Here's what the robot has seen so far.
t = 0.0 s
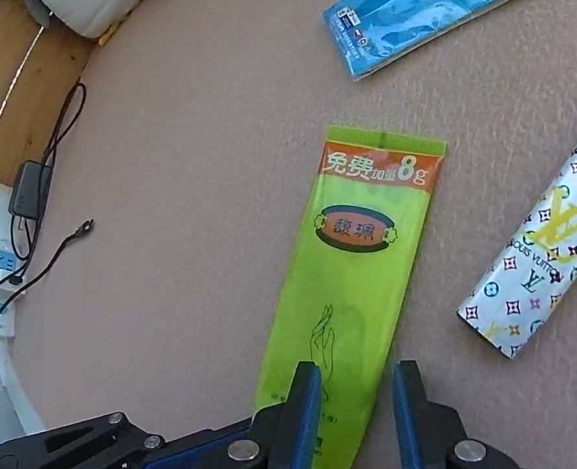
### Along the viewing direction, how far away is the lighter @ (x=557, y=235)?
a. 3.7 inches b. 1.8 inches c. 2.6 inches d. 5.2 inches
a.

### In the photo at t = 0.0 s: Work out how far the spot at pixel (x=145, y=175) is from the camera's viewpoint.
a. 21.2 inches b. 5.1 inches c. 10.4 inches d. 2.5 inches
c.

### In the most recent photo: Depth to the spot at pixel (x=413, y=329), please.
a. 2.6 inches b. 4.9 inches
b.

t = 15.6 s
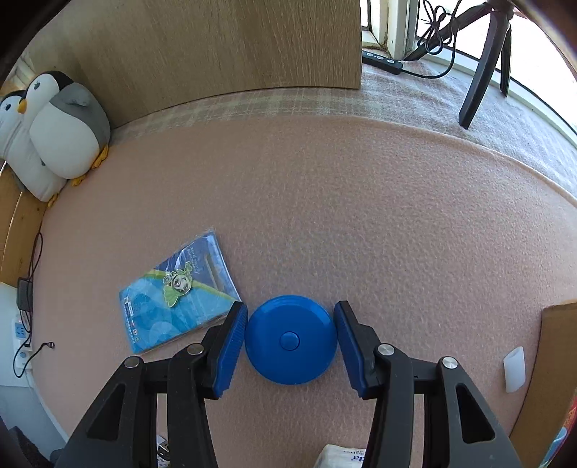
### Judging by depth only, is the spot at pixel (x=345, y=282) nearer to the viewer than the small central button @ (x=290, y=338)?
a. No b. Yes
a.

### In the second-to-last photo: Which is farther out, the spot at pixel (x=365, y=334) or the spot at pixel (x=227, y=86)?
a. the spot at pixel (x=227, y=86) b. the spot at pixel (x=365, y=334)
a.

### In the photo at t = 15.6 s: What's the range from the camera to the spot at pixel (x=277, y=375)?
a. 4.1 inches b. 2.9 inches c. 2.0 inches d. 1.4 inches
a.

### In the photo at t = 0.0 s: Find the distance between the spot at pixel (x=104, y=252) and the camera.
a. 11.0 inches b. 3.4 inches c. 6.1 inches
a.

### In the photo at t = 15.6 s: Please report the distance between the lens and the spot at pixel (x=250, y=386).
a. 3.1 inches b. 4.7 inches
b.

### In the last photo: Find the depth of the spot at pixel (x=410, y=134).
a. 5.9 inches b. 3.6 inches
a.

